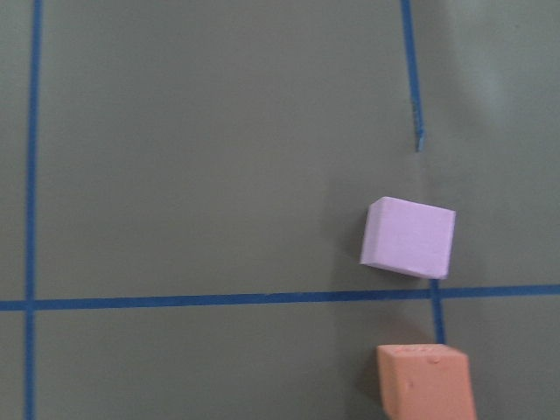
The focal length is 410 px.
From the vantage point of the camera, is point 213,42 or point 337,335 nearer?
point 337,335

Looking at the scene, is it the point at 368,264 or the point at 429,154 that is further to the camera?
the point at 429,154

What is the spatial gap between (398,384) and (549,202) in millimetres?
249

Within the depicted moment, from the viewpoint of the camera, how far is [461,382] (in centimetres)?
31.9

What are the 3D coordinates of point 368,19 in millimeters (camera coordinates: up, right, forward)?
(208, 96, 440)

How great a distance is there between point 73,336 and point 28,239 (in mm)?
108

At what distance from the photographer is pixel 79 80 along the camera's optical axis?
0.430 metres

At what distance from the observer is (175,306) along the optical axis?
400 mm

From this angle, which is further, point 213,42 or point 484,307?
point 213,42

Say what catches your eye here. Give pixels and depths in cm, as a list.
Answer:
- pink block (409, 237): 34.9 cm
- orange block (426, 381): 32.2 cm

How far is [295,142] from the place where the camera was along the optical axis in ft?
1.384

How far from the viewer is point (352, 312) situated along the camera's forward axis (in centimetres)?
39.8

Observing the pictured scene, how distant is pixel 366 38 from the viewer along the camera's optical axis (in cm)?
43.7

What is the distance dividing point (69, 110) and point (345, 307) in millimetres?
349

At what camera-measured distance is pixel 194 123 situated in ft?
1.392

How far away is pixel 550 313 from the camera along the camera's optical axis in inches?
15.66

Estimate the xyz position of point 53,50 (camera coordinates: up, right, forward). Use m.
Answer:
(0.173, -0.243, 0.434)

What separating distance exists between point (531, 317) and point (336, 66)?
12.62 inches
